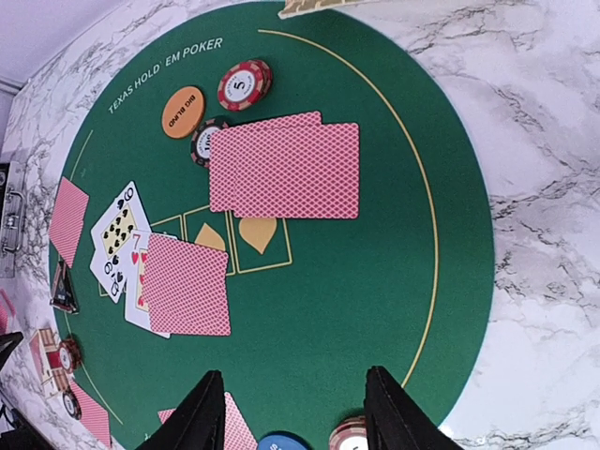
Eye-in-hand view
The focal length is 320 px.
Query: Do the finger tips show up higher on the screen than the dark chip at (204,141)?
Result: No.
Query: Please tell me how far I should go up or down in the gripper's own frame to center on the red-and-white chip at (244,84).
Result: Moving 8 cm up aligns it.
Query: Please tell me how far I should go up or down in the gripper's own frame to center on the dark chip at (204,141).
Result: Moving 4 cm up aligns it.
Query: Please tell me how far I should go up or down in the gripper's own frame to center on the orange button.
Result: Moving 6 cm up aligns it.
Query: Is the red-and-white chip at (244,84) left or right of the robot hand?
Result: Left, judging by the image.
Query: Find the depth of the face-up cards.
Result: It's about 29 cm away.
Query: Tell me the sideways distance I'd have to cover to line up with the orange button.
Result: 10 cm left to line up with the orange button.
